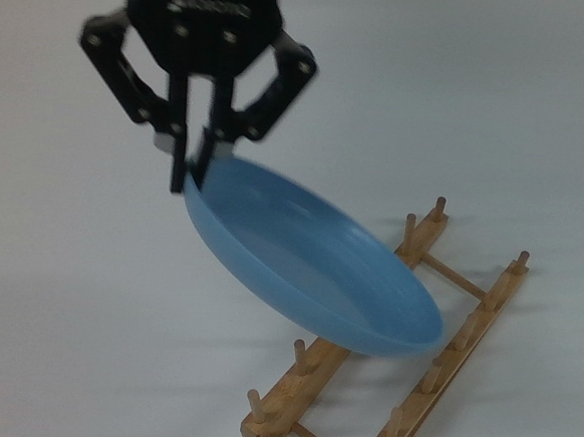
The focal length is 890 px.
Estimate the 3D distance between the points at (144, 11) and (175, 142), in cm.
7.7
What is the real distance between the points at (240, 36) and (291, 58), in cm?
3.7
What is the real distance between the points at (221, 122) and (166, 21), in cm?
6.3
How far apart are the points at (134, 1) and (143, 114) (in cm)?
6.1
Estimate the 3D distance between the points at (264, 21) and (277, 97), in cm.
4.3
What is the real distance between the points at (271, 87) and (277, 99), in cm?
0.8
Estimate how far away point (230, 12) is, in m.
0.474
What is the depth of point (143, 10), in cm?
46.6
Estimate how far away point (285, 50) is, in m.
0.496
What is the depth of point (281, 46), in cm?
49.4
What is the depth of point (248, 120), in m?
0.504
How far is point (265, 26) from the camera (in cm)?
48.1
